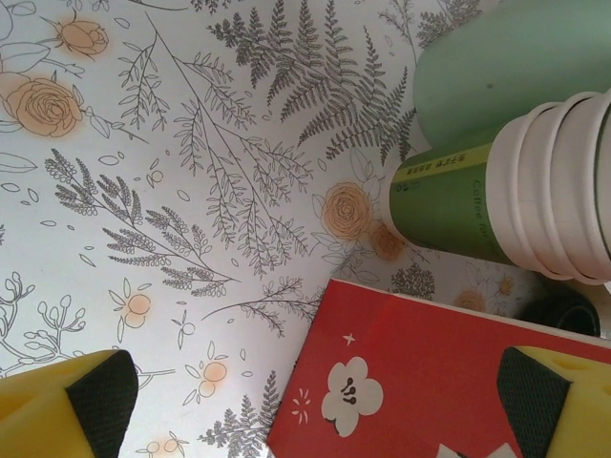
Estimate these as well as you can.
Question: Give me the depth of the pale green pot near x=506, y=67. [m] Leave out the unit.
Answer: 0.216

Question: Tell me which of the spot at pixel x=536, y=423 and the spot at pixel x=407, y=291 sits nearer to the lens.
Answer: spot at pixel x=536, y=423

Question: Can you tell if the spot at pixel x=583, y=438 is closer to the camera than the spot at pixel x=390, y=181?
Answer: Yes.

Question: Tell me the distance from the camera to the spot at pixel x=171, y=223. [m] Leave out the unit.
Answer: 0.200

